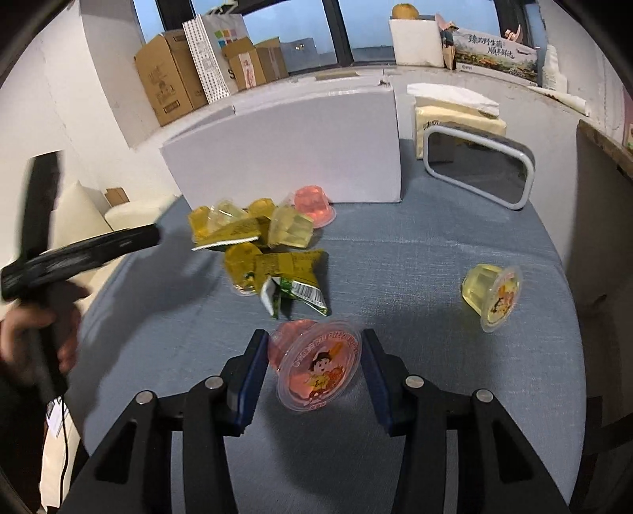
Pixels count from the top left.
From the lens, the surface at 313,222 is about 221 mm away.
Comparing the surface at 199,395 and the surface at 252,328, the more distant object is the surface at 252,328.
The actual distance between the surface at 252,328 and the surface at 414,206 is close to 193 mm.
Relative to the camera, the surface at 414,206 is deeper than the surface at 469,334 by 95 mm.
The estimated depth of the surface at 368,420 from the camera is 117 mm.
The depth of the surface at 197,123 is 294 mm.
